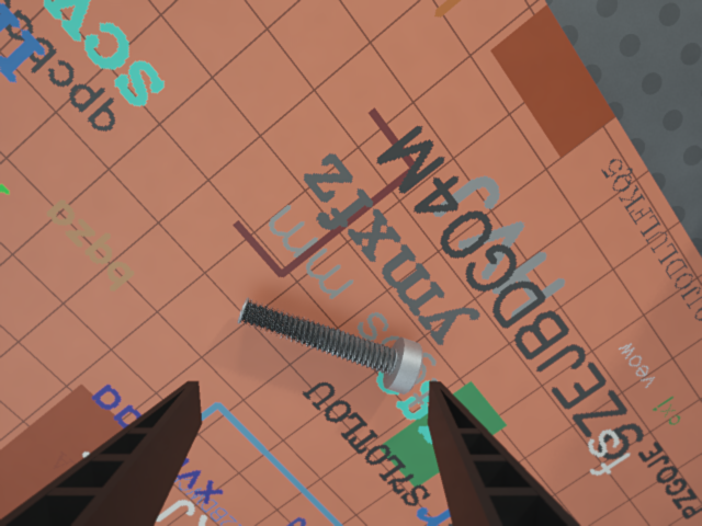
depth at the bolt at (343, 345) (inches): 8
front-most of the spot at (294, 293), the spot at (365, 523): spot at (294, 293)
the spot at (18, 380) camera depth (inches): 8
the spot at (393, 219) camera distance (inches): 8
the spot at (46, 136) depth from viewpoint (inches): 7
